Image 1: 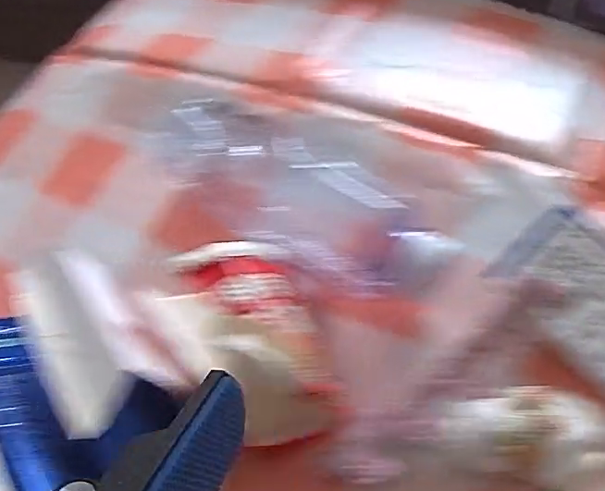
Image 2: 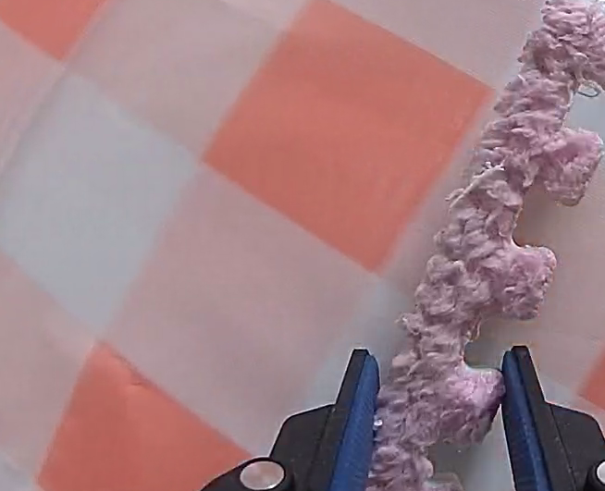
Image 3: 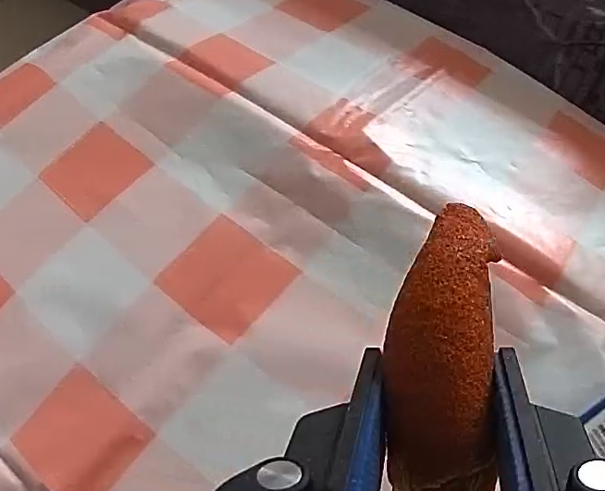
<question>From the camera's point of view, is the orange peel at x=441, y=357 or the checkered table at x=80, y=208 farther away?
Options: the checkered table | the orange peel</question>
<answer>the checkered table</answer>
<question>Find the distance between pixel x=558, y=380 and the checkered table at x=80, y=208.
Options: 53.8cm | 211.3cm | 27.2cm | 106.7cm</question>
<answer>27.2cm</answer>
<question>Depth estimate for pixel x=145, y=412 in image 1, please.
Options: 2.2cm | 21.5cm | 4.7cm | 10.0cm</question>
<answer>21.5cm</answer>
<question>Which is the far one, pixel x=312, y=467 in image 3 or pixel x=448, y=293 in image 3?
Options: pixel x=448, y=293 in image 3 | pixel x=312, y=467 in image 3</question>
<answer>pixel x=448, y=293 in image 3</answer>
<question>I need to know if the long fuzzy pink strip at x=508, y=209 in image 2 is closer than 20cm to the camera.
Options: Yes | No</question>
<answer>Yes</answer>
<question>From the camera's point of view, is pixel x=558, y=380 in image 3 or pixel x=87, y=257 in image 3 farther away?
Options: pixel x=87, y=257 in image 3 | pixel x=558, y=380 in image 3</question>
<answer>pixel x=87, y=257 in image 3</answer>
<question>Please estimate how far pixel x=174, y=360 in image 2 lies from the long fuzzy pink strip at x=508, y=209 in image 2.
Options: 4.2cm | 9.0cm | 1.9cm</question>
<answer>9.0cm</answer>
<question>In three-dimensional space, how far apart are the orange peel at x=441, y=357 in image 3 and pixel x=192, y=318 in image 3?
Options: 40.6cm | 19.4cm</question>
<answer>19.4cm</answer>
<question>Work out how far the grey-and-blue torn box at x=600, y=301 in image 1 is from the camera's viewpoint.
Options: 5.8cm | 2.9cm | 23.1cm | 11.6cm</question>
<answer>23.1cm</answer>
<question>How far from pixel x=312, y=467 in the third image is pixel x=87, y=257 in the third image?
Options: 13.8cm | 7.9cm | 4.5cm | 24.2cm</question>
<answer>24.2cm</answer>
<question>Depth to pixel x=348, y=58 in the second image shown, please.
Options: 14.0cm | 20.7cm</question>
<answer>14.0cm</answer>
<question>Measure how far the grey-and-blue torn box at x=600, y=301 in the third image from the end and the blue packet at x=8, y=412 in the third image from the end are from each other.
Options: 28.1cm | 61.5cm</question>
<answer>28.1cm</answer>
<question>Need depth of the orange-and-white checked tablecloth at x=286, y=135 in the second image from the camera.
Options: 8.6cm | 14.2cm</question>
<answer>14.2cm</answer>
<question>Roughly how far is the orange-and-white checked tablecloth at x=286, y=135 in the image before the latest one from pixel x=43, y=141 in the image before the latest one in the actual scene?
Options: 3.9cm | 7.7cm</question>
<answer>7.7cm</answer>
